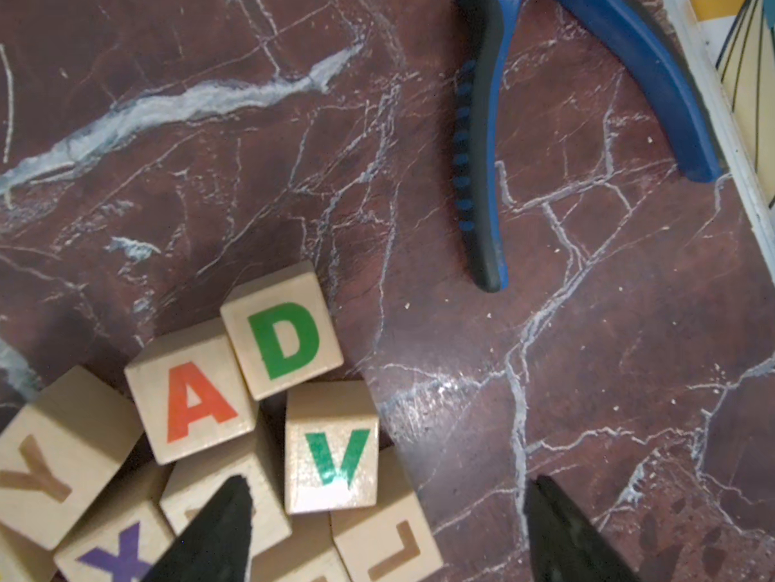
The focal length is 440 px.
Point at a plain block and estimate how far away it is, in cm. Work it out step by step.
Location: (69, 438)
Edge pixels: (11, 423), (98, 493)
Apparent size = sqrt((98 - 11)^2 + (493 - 423)^2) = 112 px
True size ≈ 3.0 cm
Depth = focal length * true size / apparent size = 440 * 3.0 / 112 = 11.8 cm
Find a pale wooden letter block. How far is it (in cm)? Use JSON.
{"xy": [185, 378], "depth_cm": 12.7}
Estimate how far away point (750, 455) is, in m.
0.217
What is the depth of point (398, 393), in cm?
17.3
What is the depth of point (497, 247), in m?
0.156
